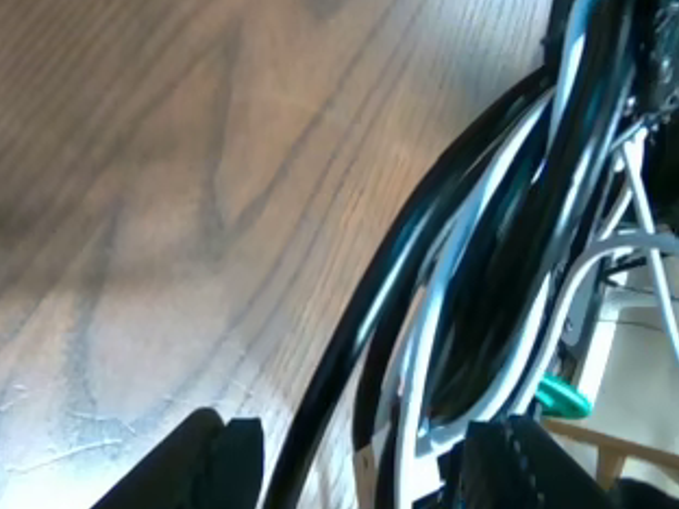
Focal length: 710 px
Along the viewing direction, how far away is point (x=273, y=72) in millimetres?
350 millimeters

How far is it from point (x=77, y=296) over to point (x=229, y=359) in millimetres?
72 millimeters

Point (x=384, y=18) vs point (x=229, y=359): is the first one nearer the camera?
no

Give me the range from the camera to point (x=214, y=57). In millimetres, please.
331 millimeters

